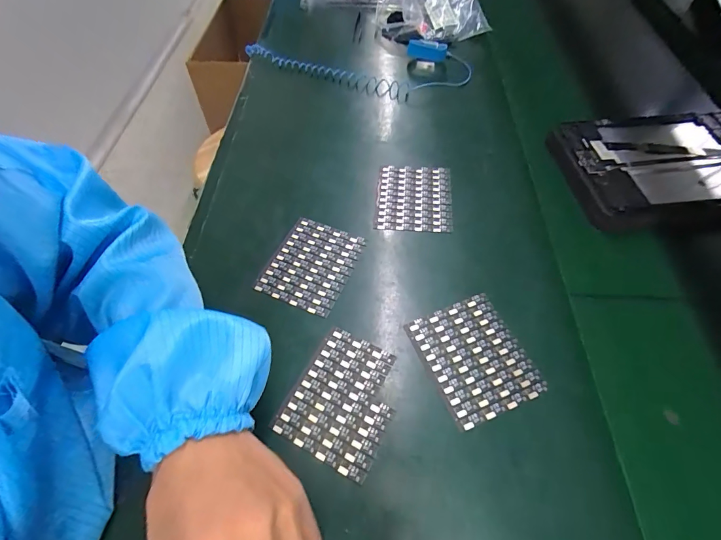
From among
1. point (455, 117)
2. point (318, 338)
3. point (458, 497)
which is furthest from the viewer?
point (455, 117)

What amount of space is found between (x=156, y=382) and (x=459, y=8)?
698mm

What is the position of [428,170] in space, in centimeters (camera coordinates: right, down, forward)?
(7.9, -11.6, 44.0)

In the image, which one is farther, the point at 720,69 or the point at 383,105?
the point at 720,69

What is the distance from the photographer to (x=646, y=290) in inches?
14.40

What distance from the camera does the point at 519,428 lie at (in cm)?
29.2

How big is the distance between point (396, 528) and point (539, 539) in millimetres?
94

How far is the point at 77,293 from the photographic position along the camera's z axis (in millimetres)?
264

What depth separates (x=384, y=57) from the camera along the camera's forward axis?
2.002ft

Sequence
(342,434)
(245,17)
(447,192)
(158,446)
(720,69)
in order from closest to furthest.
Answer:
(158,446) → (342,434) → (447,192) → (720,69) → (245,17)

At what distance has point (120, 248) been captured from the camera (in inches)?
10.90

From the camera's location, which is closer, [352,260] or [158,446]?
[158,446]

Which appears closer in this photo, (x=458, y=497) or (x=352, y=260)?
(x=458, y=497)

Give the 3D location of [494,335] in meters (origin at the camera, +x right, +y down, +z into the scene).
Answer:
(0.117, 0.058, 0.332)

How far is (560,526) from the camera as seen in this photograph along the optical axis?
0.256 m

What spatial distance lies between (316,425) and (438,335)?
127 millimetres

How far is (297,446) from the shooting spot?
29.0 centimetres

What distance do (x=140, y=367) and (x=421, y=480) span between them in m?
0.203

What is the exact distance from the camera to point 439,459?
0.282 m

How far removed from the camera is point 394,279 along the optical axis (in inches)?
14.54

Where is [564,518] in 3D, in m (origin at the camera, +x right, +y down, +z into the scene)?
(0.140, 0.170, 0.259)

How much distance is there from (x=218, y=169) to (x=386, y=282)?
0.245m

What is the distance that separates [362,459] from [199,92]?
3.304ft
